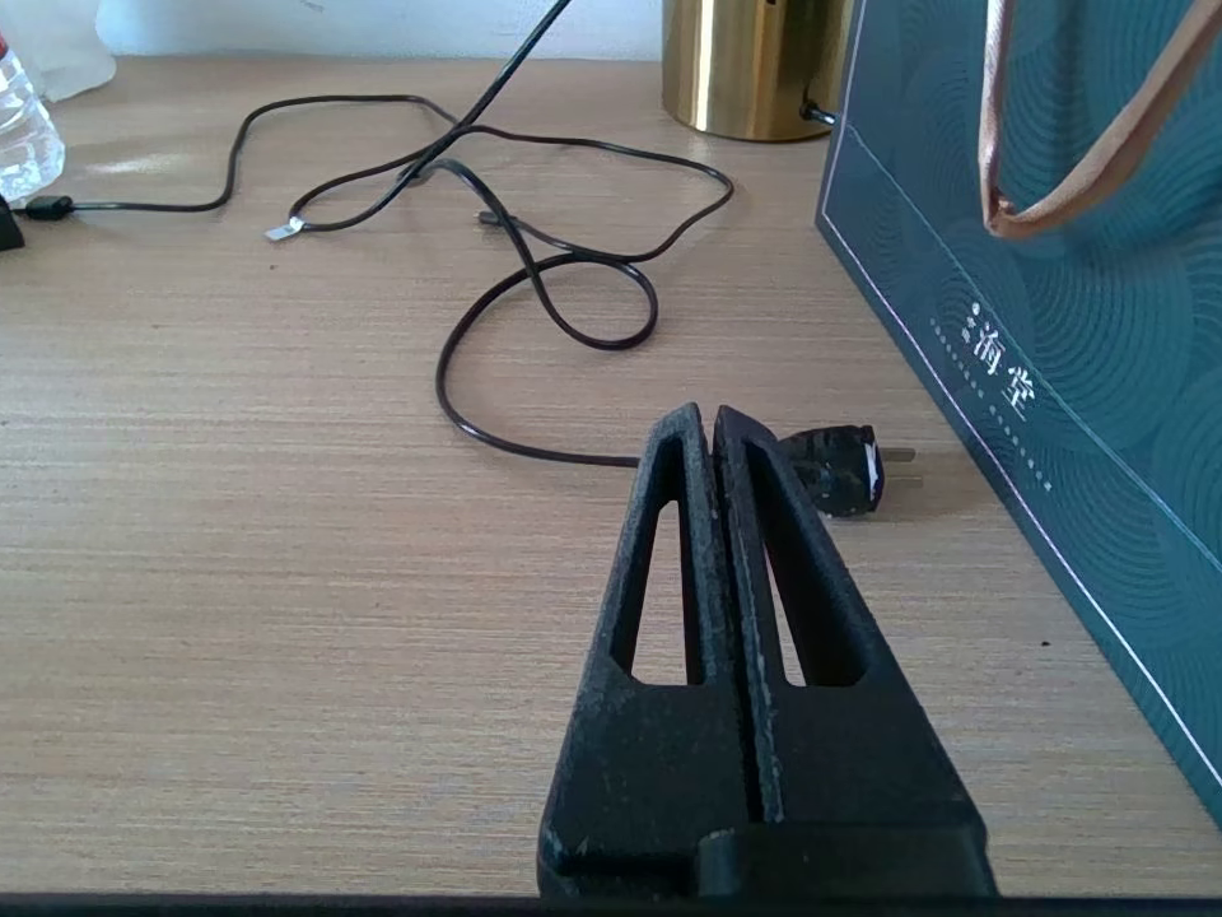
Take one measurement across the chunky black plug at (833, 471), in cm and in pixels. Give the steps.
Real size: about 3.2 cm
Edges: (828, 426), (840, 517)
Apparent size = sqrt((840 - 828)^2 + (517 - 426)^2) = 92 px
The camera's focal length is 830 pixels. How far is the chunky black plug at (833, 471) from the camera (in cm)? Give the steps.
Distance from the camera = focal length * real size / apparent size = 830 * 3.2 / 92 = 28.9 cm
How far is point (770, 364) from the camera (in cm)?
34.0
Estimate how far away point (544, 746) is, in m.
0.232
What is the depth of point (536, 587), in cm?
26.9
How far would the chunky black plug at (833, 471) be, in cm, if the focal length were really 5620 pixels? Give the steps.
Distance from the camera = focal length * real size / apparent size = 5620 * 3.2 / 92 = 195.5 cm
